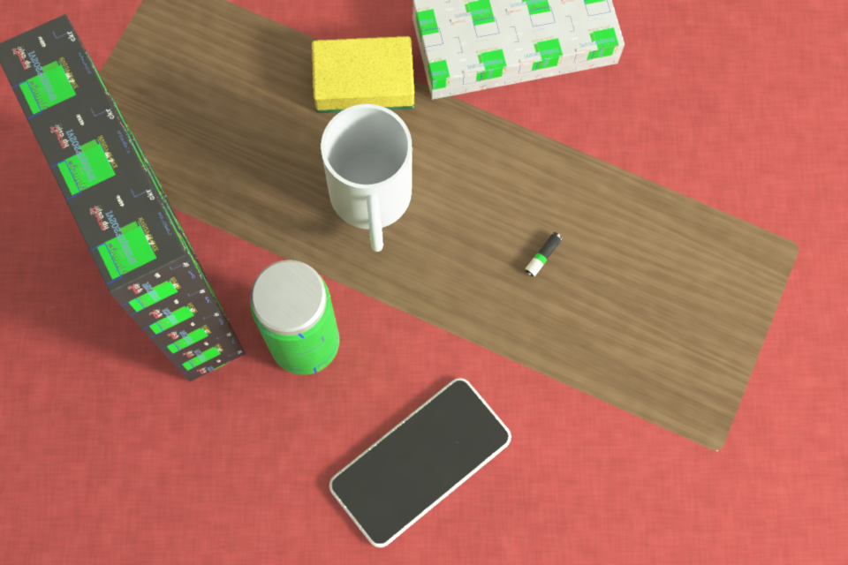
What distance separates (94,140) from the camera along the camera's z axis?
763 mm

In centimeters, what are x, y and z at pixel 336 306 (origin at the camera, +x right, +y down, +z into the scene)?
(-7.6, 2.1, 102.9)

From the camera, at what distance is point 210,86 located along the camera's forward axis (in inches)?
42.75

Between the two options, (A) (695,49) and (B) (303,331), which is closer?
(B) (303,331)

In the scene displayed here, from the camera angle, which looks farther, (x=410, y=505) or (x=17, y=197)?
(x=17, y=197)

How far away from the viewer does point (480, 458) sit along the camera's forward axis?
38.80 inches

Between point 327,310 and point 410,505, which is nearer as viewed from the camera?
point 327,310

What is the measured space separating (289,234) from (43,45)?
1.045 ft

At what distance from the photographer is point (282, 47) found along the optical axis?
1.098 metres

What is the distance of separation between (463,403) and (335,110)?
0.967 ft

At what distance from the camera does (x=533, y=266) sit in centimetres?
103.1

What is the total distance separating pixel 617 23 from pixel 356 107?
26.7 cm

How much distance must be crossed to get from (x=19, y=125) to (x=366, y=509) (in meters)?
0.473

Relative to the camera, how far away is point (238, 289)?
40.64 inches

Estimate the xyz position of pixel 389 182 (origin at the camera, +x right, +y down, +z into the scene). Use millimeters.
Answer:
(-28, -81, 952)

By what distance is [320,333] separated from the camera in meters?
0.902

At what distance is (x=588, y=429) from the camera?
3.287 ft
